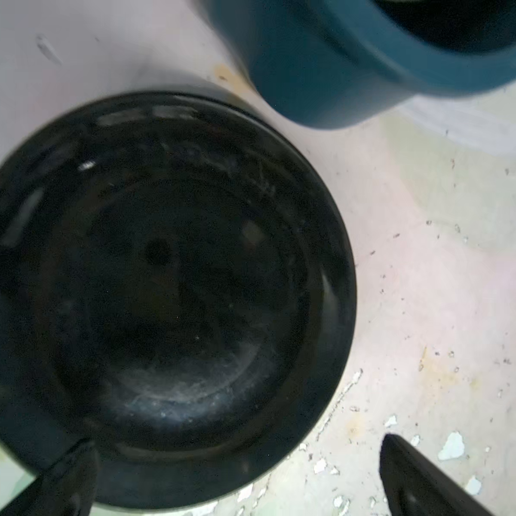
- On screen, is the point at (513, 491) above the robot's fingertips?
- Nope
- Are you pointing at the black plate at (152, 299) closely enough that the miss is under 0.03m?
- Nope
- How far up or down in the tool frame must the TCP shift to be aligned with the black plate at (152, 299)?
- Up by 2.8cm
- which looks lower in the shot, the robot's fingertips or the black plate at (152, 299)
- The robot's fingertips
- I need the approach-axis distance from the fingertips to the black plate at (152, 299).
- 4.4cm
